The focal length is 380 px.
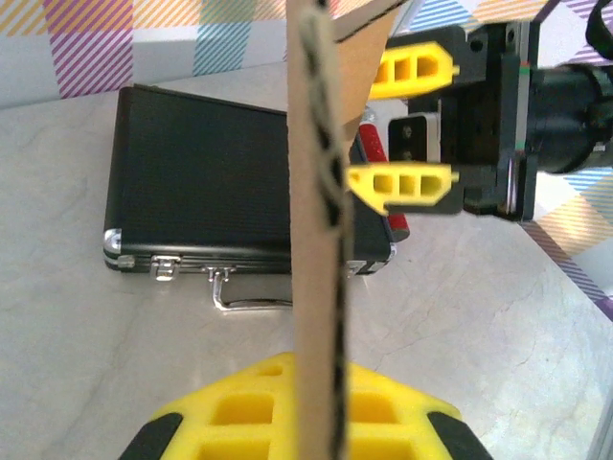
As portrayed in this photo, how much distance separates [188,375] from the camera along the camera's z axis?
33.4 cm

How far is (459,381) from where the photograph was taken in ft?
1.429

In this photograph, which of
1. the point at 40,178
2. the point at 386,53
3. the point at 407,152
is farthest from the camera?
the point at 40,178

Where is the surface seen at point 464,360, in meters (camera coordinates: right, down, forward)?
(0.198, 0.157, 0.454)

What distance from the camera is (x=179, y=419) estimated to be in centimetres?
6.2

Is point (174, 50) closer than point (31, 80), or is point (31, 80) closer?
point (31, 80)

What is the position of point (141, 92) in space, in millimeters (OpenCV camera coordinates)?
(-170, -148, 398)

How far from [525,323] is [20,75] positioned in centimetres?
69.5

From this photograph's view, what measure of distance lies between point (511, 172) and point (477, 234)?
44.7 cm

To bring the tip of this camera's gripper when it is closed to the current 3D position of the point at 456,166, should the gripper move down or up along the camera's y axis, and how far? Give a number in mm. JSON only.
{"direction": "up", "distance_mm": 67}

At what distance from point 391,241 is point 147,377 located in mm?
284

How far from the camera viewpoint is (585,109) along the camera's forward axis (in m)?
0.185

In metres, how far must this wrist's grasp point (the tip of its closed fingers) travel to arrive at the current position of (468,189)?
0.137

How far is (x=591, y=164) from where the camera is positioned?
200 millimetres

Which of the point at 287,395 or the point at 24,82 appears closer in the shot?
the point at 287,395

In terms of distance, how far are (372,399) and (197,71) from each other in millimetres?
564

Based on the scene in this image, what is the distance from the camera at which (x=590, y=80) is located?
0.187 metres

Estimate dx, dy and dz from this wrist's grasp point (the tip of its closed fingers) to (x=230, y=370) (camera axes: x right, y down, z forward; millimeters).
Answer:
(-67, 94, 257)

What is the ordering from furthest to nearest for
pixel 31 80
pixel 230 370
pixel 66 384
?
1. pixel 31 80
2. pixel 230 370
3. pixel 66 384

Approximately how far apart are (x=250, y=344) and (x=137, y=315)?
109 millimetres

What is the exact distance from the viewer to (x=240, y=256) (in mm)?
355

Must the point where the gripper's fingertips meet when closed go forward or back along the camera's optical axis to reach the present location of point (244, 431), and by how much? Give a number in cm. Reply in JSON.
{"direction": "back", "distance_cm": 3.4}

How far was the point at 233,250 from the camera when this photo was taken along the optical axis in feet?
1.145

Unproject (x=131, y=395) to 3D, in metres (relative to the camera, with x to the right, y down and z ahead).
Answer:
(-0.141, 0.136, 0.310)

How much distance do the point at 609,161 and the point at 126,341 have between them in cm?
37.2

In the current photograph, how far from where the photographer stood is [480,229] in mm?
604

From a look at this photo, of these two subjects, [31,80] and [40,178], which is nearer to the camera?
[40,178]
